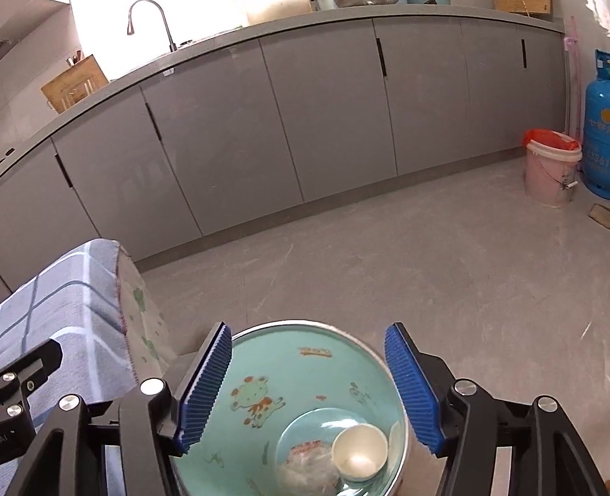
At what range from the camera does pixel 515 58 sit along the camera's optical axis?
94.7cm

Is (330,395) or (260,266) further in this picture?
(260,266)

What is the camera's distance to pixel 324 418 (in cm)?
40.4

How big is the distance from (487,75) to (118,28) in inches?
69.79

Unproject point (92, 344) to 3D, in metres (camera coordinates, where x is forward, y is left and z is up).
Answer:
(0.239, 0.212, -0.095)

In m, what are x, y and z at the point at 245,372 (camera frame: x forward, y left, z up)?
(0.323, 0.068, -0.142)

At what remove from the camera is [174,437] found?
0.057 metres

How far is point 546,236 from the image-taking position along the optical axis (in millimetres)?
818

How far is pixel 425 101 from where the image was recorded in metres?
1.033

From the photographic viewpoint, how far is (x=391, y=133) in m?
1.089

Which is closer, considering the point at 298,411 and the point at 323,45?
the point at 298,411

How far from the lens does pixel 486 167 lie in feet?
4.126

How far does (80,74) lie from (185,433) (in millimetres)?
1672

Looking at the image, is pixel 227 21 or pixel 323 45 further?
pixel 227 21

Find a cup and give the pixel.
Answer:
(360,452)

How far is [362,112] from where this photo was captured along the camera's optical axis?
102.1 cm

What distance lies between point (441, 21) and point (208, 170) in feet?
3.514

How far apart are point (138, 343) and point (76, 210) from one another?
37.86 inches
